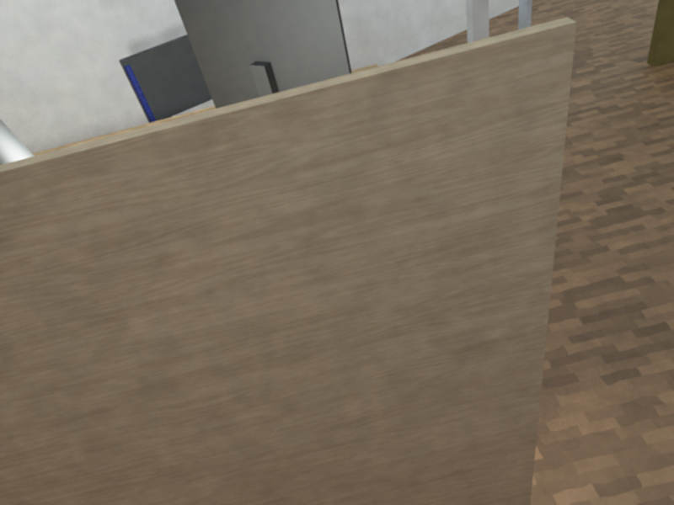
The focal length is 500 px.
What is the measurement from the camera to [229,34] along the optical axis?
1340 millimetres

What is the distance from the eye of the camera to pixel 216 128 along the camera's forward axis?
54.8 centimetres

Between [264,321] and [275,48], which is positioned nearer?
[264,321]

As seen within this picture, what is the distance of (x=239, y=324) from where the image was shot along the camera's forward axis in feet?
2.428

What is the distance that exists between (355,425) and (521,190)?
542 mm

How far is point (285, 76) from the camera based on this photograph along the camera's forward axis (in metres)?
1.314

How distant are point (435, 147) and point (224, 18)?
0.954 meters

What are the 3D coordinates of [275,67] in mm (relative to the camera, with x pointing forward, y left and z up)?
(1317, 162, 485)

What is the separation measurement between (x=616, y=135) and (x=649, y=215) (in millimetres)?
661

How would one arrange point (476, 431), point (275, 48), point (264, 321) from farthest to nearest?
point (275, 48) > point (476, 431) > point (264, 321)

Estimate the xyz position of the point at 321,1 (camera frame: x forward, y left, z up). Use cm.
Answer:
(110.2, 3.4, 55.2)

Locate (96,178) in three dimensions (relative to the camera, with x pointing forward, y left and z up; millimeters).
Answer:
(565, 270, 84)

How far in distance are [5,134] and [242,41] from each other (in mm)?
628

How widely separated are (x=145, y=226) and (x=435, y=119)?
370 mm

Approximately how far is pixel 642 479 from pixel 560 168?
110.0 cm

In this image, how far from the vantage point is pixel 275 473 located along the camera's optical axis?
40.05 inches

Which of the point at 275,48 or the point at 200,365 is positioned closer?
the point at 200,365

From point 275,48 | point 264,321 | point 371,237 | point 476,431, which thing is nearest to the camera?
point 371,237

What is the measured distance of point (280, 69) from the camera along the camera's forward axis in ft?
4.296

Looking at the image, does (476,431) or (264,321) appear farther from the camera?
(476,431)

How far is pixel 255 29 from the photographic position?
1.272 m

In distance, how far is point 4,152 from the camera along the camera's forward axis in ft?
3.119

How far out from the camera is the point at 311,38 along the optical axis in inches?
46.61
